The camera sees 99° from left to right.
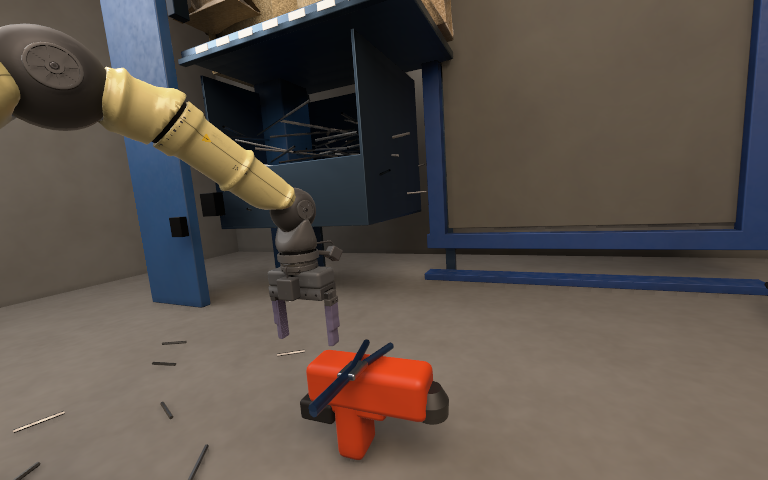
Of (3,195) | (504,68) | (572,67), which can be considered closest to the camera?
(572,67)

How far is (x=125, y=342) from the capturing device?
139.5 cm

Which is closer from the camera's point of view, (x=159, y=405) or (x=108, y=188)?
(x=159, y=405)

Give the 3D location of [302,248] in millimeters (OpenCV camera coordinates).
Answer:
(-134, 14, 542)

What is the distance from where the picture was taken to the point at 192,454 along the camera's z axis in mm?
740

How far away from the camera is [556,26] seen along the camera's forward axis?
1673 millimetres

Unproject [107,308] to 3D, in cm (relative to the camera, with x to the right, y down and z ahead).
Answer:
(-159.4, 39.5, 190.5)

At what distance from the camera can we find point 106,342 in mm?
1410

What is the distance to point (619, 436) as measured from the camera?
70.6 cm

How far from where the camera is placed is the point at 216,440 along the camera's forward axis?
0.778 metres

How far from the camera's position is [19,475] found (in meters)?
0.703

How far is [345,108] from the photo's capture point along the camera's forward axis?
88.27 inches

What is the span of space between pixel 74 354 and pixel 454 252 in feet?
6.178

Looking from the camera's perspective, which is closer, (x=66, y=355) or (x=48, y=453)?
(x=48, y=453)

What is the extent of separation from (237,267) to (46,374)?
5.581ft

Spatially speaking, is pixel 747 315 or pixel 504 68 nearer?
pixel 747 315

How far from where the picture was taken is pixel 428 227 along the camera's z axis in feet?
9.211

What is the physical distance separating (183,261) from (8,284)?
1373 mm

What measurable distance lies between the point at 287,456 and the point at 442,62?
2004mm

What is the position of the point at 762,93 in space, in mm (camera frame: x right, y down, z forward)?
(1585, -613, 1384)

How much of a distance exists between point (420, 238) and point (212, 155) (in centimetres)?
247.7

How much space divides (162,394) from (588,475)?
1.107 m

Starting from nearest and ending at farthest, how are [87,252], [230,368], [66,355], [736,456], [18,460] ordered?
[736,456]
[18,460]
[230,368]
[66,355]
[87,252]
